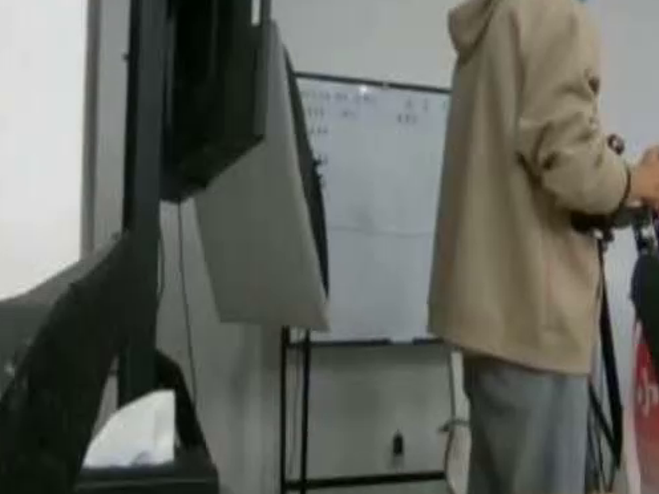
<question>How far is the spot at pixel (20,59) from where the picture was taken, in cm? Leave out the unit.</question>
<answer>78.2</answer>
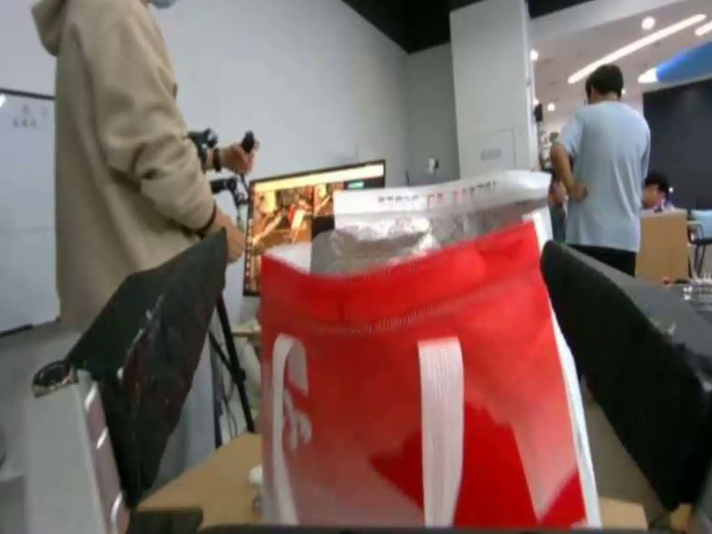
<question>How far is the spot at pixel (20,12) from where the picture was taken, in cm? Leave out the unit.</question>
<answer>231.9</answer>
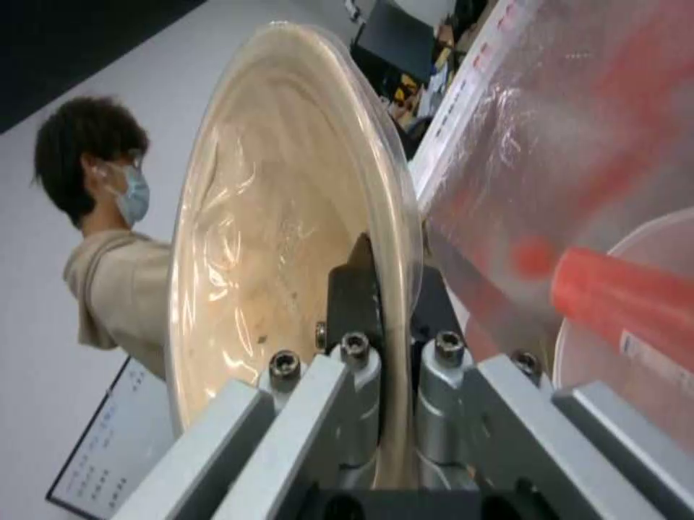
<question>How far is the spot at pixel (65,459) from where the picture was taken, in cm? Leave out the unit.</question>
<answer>202.7</answer>
